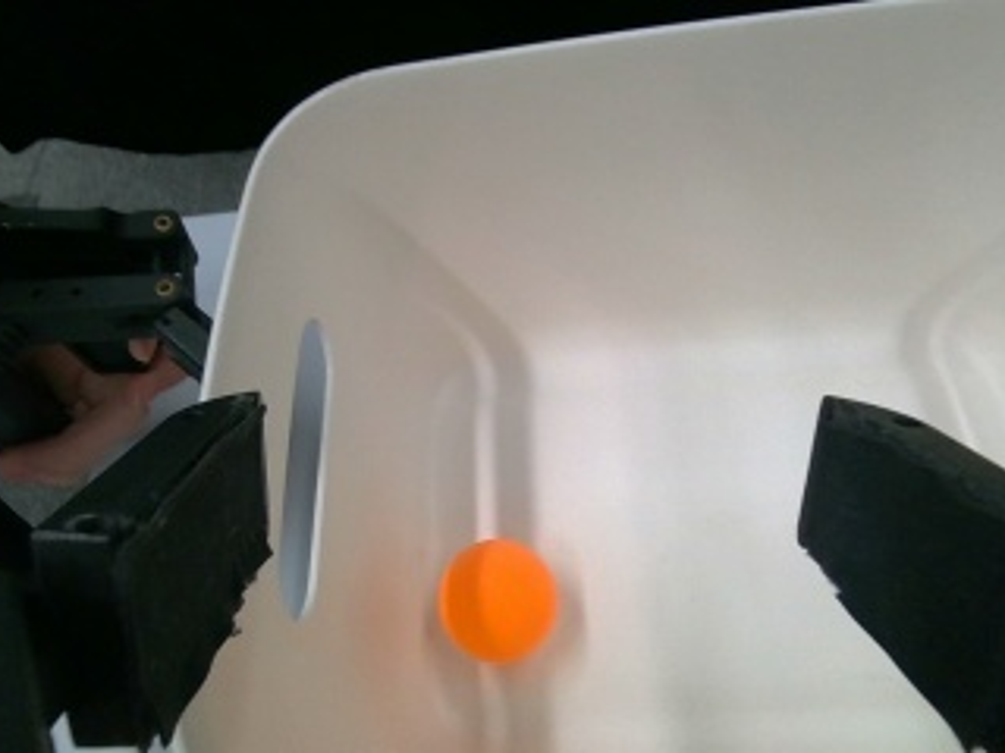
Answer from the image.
**Does the orange ball measure wider than 7 cm across?**
Nope.

